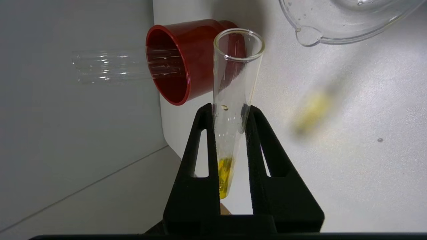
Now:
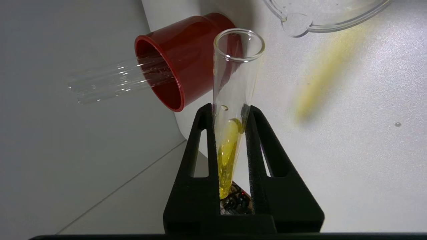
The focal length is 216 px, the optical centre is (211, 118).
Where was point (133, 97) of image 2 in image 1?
[124, 92]
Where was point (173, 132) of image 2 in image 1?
[157, 136]
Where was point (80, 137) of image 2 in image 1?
[61, 123]
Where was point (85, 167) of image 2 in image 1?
[58, 156]
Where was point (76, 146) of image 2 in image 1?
[55, 132]
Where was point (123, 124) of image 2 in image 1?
[109, 117]
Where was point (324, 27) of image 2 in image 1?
[334, 40]
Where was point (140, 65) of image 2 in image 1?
[148, 55]
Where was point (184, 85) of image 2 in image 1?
[192, 78]
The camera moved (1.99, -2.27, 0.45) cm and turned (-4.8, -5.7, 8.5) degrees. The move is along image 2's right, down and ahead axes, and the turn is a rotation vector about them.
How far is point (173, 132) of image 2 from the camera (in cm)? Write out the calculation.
Match in image 1: (157, 136)
Lens distortion: small
Without the rotation = (157, 136) rotated by (4.8, 5.7, -8.5) degrees = (181, 124)
Shift in x = 181 - 173 = 8 px, too small to triangulate
Depth by eye ~ 57.6 cm
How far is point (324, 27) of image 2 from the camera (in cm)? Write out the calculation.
Match in image 1: (334, 40)
Lens distortion: small
Without the rotation = (334, 40) rotated by (4.8, 5.7, -8.5) degrees = (354, -8)
Shift in y = -8 - 27 = -35 px
Pixels from centre = -8 - 118 = -126 px
Depth = (focal length * move down - pixels from centre * move ahead) / shift = (216 * (-2.27) - (-126) * 0.45) / (-35) = (-490.32 - (-56.7)) / (-35) = -433.62 / (-35) = 12.4 cm
